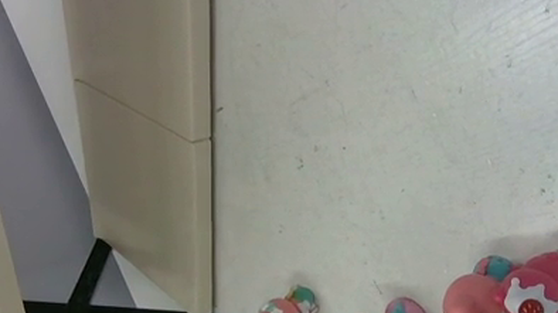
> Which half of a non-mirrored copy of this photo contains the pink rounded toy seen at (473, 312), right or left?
right
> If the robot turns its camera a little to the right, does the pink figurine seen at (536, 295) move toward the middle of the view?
yes
